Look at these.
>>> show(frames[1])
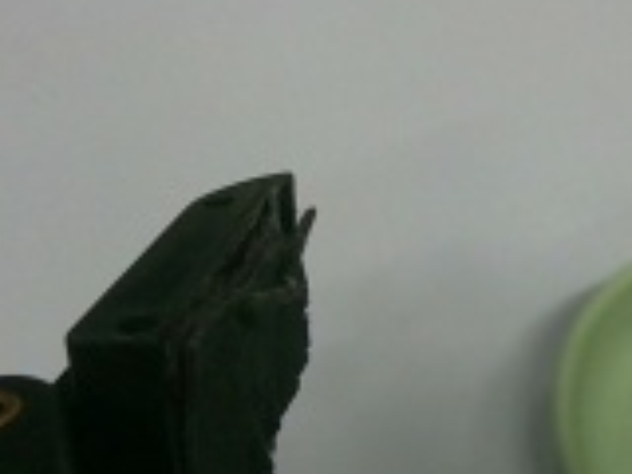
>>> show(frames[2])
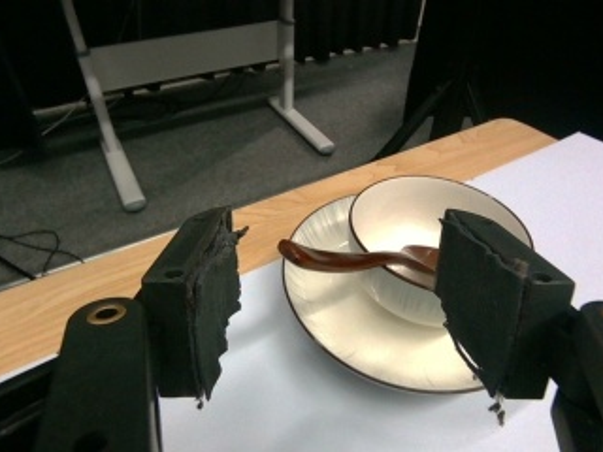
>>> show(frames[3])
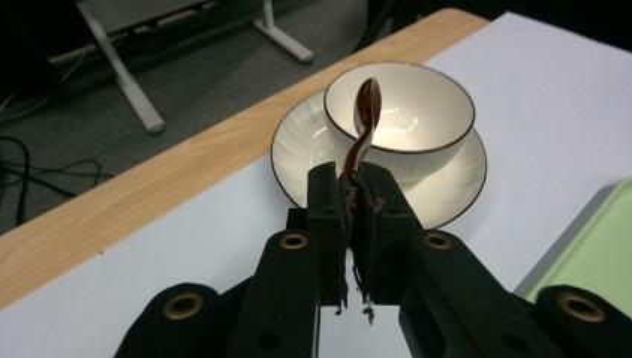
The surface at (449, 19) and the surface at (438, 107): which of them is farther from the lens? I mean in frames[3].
the surface at (449, 19)
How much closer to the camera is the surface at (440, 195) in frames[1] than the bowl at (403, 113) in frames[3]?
4.5 in
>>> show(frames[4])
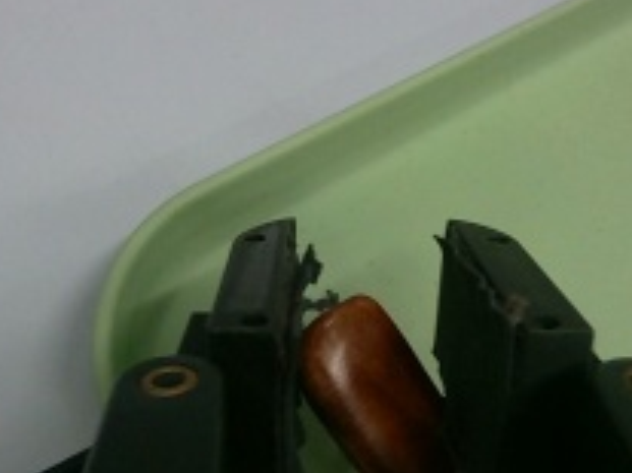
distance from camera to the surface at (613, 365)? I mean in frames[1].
5.7 in
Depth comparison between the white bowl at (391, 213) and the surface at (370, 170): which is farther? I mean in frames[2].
the surface at (370, 170)
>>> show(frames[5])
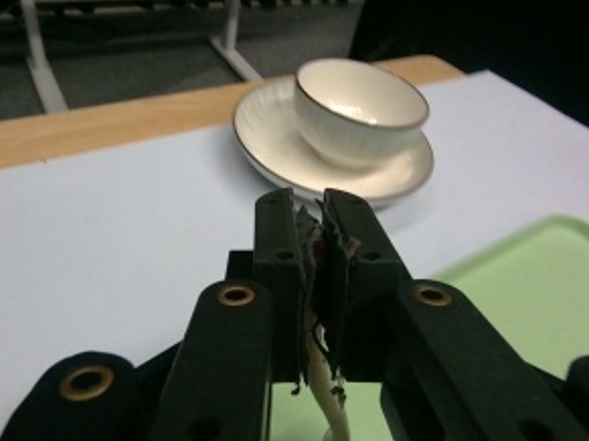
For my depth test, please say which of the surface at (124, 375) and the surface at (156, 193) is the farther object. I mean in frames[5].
the surface at (156, 193)
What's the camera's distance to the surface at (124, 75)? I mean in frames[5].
64.1 in
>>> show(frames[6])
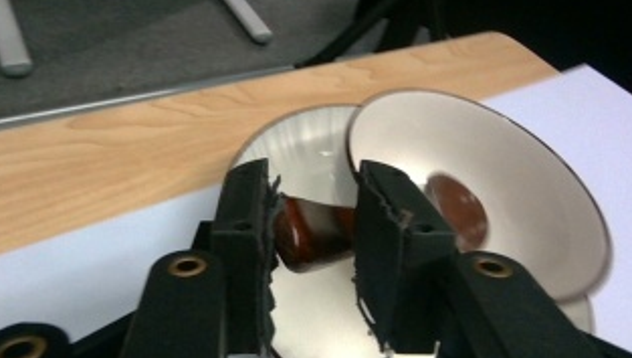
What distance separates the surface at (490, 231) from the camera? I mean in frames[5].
15.4 in
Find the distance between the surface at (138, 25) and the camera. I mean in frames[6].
53.8 in
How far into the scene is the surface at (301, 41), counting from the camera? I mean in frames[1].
8.3 in
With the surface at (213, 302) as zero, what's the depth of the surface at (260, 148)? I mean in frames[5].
12.4 in
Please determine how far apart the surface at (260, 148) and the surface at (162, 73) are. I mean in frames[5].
58.6 in
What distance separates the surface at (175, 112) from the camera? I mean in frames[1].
7.9 in
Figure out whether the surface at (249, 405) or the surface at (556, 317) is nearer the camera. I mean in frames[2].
the surface at (556, 317)
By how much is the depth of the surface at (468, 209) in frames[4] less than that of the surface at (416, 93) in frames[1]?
2.2 in
